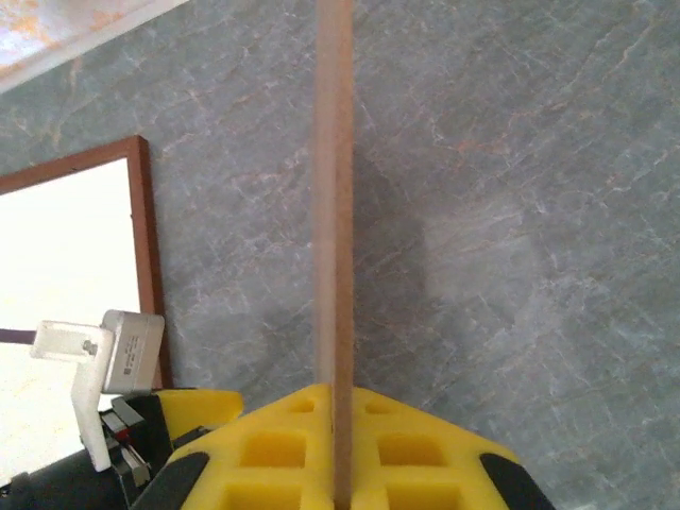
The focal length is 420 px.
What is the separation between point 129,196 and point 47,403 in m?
0.216

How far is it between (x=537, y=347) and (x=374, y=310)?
0.418 ft

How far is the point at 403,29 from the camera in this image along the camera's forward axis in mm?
374

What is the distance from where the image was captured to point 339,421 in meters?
0.060

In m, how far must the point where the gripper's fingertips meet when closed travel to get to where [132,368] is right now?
0.168

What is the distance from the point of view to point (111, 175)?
0.417 metres

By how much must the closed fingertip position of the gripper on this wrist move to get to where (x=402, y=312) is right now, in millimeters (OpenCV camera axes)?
(47, 15, 245)

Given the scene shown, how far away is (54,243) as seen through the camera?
42.2cm

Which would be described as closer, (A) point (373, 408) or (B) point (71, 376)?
(A) point (373, 408)

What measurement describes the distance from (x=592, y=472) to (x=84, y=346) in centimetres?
34.1

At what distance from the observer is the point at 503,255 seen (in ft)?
1.074

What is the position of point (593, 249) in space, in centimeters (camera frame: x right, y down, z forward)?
(19.0, -0.2, 31.4)

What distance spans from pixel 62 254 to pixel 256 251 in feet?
0.697

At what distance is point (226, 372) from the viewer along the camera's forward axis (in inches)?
14.38

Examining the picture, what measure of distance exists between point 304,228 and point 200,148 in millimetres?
137

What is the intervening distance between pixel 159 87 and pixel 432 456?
1.495 ft

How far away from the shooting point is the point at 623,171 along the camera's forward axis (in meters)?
0.317

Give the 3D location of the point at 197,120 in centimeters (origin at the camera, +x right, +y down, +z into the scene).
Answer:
(-14.5, -12.9, 40.8)

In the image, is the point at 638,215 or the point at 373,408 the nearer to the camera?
the point at 373,408

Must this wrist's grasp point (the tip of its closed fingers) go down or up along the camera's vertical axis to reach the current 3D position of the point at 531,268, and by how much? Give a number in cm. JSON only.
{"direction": "up", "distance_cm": 2.2}

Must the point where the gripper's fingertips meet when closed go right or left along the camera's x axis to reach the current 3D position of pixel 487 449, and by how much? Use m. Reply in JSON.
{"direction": "right", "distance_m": 0.022}

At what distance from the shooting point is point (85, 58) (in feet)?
1.477

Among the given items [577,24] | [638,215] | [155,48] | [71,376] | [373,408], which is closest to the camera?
[373,408]

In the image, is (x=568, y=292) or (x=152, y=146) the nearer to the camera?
(x=568, y=292)

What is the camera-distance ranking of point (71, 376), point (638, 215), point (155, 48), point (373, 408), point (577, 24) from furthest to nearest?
point (155, 48) → point (71, 376) → point (577, 24) → point (638, 215) → point (373, 408)

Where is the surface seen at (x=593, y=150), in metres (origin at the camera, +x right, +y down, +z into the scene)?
(0.196, -0.080, 0.324)

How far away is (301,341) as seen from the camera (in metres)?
0.353
